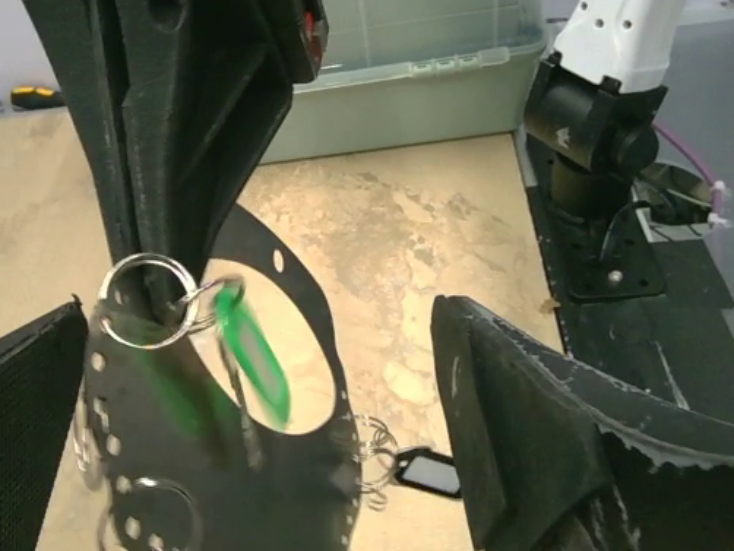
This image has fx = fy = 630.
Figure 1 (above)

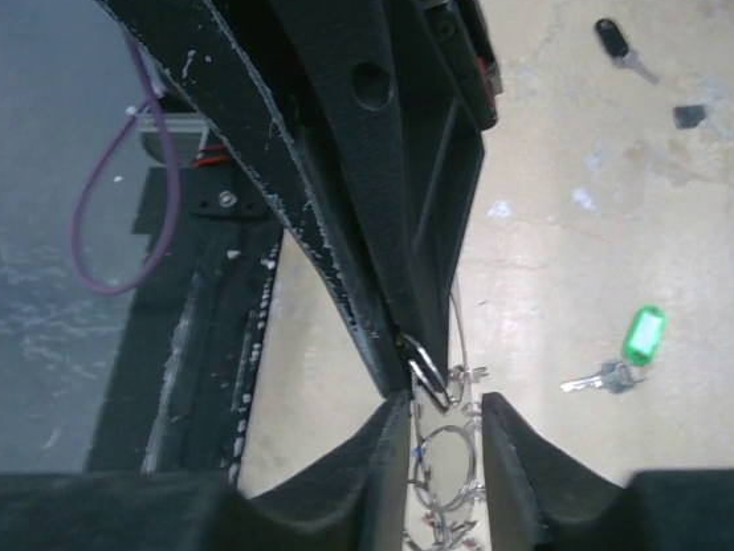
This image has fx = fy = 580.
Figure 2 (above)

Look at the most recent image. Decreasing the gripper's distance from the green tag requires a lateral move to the right.
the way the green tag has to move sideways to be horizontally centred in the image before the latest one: right.
